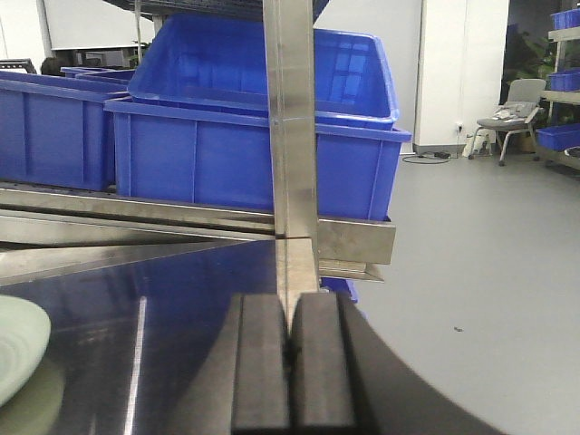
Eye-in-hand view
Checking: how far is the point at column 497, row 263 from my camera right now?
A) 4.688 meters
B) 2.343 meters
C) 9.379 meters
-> B) 2.343 meters
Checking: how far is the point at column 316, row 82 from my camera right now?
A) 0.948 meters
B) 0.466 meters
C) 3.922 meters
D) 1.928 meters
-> A) 0.948 meters
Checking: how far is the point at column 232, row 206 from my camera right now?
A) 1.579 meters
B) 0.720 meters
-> B) 0.720 meters
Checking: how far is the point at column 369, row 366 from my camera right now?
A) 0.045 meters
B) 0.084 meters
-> B) 0.084 meters
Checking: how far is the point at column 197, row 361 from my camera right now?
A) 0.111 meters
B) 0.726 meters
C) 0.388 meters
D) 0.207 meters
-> C) 0.388 meters
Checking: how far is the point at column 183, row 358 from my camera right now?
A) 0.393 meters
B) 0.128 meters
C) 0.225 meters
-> A) 0.393 meters
